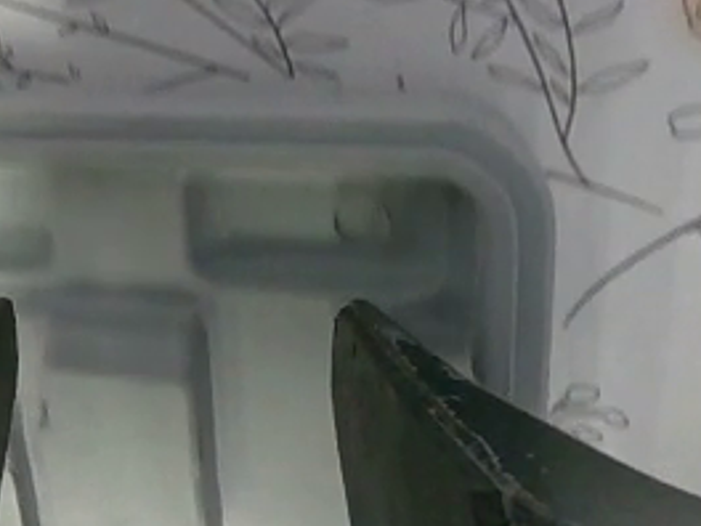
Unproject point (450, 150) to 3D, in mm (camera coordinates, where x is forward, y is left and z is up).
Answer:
(134, -12, 14)

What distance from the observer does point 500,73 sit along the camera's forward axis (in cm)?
14.5

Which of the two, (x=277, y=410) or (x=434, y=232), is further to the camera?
(x=277, y=410)

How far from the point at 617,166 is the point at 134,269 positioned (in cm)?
7.1

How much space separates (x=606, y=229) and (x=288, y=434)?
59 millimetres

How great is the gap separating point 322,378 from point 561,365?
0.117ft

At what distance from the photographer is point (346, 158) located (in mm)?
138

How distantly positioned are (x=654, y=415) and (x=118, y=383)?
8.2 cm

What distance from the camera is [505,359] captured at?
0.154 metres

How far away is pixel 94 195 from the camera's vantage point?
0.491 ft

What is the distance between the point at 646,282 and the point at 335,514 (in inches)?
2.55

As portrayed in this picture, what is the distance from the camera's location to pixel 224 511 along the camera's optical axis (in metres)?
0.183

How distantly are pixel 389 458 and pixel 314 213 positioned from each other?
0.148 ft

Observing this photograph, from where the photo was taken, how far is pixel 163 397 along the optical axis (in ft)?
0.544

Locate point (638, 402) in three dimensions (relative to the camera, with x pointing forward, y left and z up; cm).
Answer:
(16.4, -4.2, -2.0)

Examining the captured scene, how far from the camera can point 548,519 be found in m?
0.075

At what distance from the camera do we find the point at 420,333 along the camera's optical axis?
15.9cm

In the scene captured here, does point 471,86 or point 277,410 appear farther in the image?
point 277,410

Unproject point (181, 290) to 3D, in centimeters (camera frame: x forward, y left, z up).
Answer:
(15.8, 2.6, -0.4)

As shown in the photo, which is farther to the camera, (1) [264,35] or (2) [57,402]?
(2) [57,402]

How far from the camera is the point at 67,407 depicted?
0.553 feet
